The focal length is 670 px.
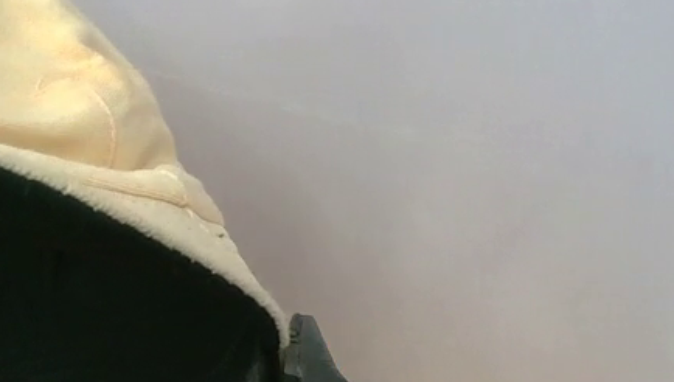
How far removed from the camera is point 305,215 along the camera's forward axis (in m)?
0.359

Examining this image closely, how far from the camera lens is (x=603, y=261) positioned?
1.122 ft

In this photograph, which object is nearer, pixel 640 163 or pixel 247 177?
pixel 640 163

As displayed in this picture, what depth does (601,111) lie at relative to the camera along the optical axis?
0.284 meters

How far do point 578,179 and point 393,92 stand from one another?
0.309 feet

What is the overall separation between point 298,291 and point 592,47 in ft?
0.723

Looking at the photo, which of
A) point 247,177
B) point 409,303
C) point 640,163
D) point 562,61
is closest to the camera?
point 562,61

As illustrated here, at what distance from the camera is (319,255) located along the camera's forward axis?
38.0cm

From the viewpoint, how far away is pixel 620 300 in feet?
1.177

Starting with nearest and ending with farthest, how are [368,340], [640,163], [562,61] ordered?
1. [562,61]
2. [640,163]
3. [368,340]

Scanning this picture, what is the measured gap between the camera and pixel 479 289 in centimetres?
37.5

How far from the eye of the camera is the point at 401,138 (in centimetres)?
31.3

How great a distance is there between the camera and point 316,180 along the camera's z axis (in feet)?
1.118

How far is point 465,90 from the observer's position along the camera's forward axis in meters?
0.288

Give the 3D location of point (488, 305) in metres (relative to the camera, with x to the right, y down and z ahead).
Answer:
(0.087, 0.066, 0.382)

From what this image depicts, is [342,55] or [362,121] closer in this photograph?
[342,55]

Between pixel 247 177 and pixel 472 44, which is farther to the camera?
pixel 247 177

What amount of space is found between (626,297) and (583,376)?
8.1 centimetres

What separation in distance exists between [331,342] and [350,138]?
0.566 ft

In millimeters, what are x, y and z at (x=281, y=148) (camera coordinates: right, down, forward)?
(-27, -20, 331)

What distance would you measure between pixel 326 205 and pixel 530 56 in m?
0.130

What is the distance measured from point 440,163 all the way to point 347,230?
0.230 feet

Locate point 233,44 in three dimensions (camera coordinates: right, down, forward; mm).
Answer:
(-45, -63, 294)
